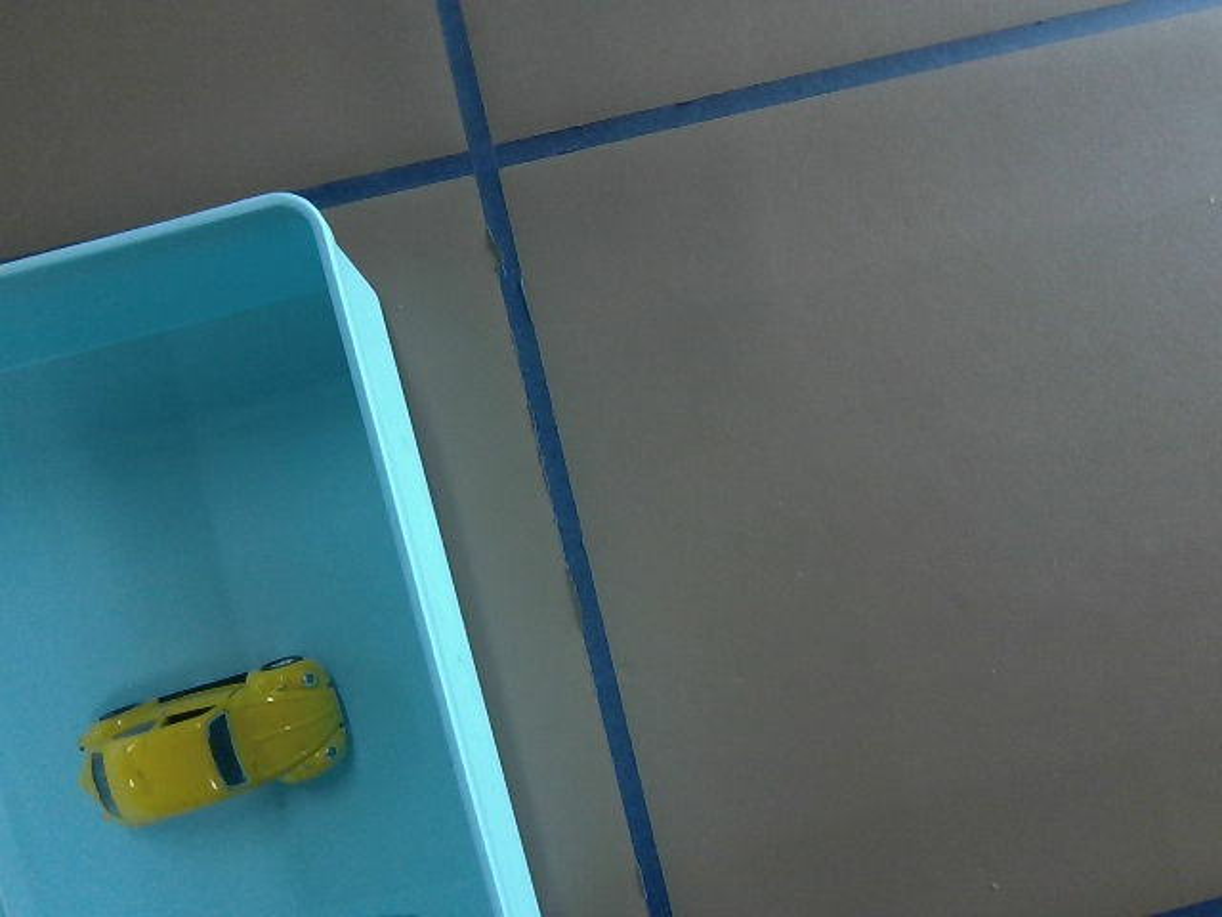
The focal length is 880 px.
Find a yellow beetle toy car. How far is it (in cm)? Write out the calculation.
Location: (188, 749)
Edge pixels: (194, 689), (227, 797)
Apparent size = sqrt((227 - 194)^2 + (797 - 689)^2) = 113 px
True size ≈ 4.8 cm
Depth = focal length * true size / apparent size = 880 * 4.8 / 113 = 37.4 cm
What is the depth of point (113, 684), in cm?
38.2
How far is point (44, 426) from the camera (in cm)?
37.7
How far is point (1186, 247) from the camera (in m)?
0.391
